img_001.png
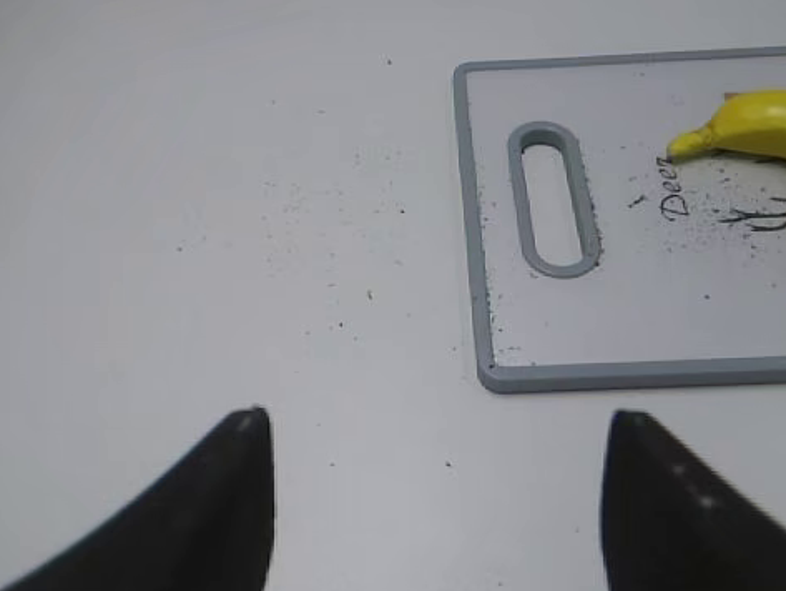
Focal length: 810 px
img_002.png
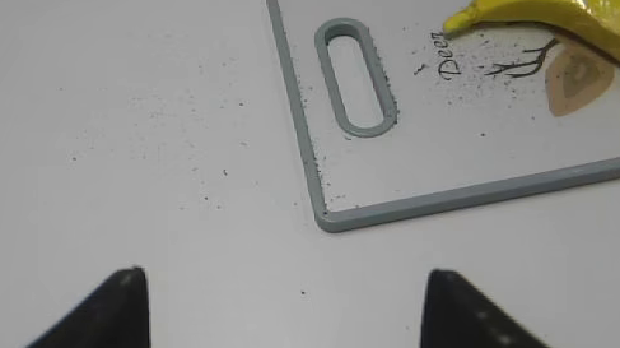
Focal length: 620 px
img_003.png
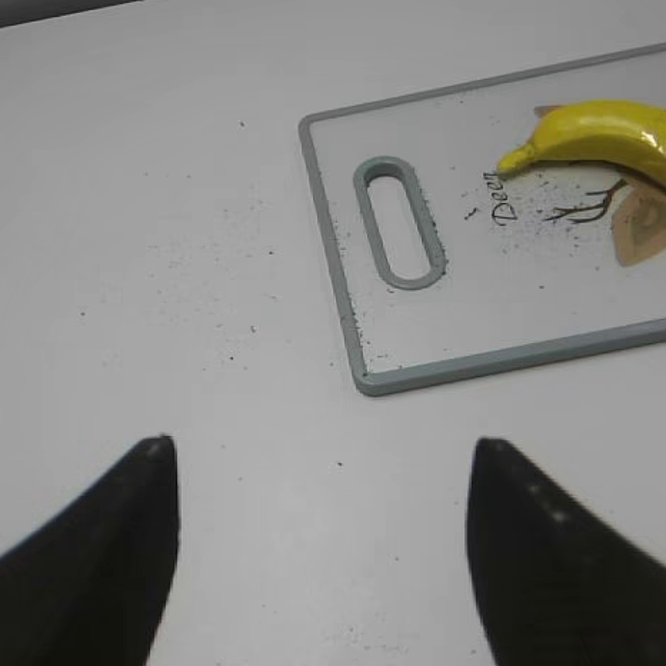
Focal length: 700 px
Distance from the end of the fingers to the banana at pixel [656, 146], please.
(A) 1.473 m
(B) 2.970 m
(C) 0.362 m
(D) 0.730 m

C

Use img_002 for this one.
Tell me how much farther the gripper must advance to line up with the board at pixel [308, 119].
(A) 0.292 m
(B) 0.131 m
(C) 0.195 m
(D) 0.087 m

A

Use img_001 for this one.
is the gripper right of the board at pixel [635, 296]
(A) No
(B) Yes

A

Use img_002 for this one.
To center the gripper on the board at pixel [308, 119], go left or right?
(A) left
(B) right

B

